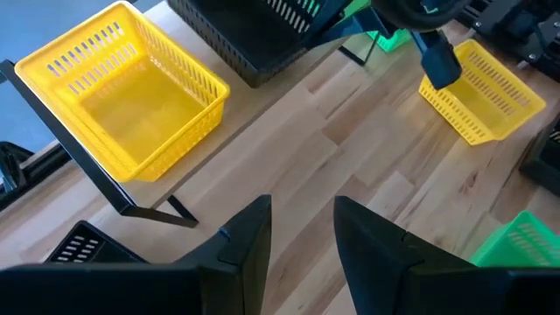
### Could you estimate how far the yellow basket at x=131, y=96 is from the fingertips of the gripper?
Estimated at 271 millimetres.

